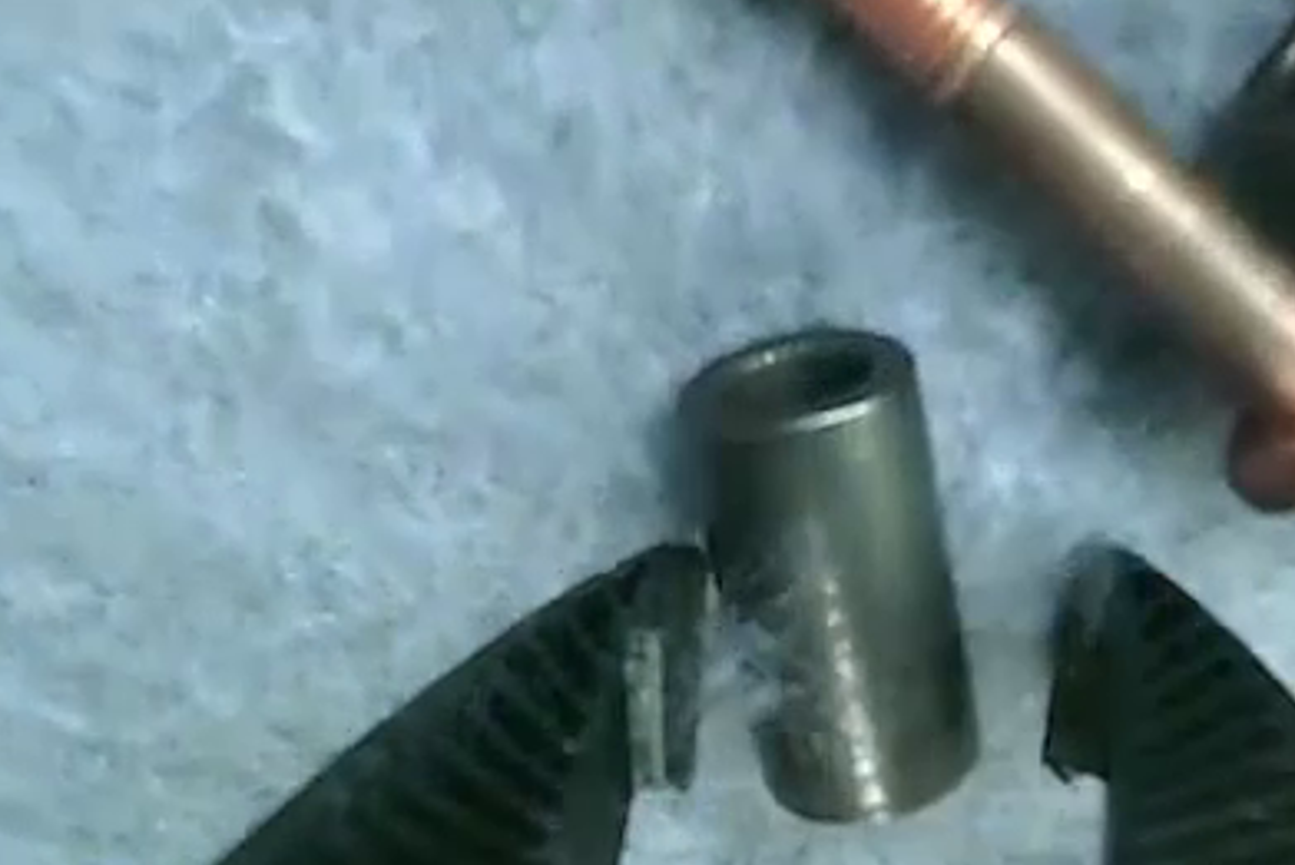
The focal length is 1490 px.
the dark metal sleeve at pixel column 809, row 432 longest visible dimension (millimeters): 36
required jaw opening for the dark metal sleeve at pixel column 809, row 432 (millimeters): 16
